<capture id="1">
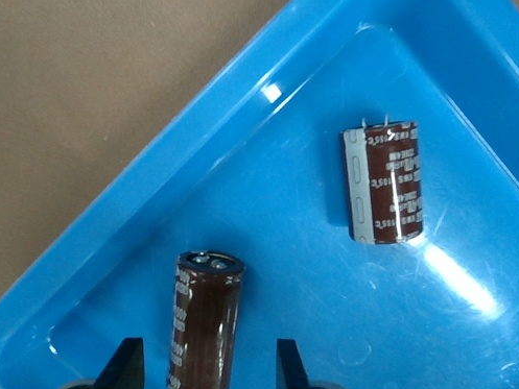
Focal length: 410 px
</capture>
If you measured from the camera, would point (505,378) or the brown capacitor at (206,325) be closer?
The brown capacitor at (206,325).

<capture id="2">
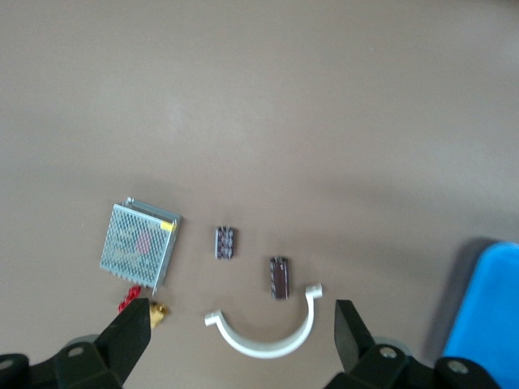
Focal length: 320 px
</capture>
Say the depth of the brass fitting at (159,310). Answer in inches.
20.9 inches.

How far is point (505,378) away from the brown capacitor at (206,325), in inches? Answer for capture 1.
6.2 inches.

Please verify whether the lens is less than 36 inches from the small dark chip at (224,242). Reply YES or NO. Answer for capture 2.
YES.

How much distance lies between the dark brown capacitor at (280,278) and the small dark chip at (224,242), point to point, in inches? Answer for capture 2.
4.1 inches.

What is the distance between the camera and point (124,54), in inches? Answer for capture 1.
6.8 inches.

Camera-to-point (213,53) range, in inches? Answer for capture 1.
6.9 inches.

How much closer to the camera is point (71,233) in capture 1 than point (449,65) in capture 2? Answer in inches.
11.8 inches.

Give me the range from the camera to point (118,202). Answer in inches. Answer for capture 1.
5.9 inches.

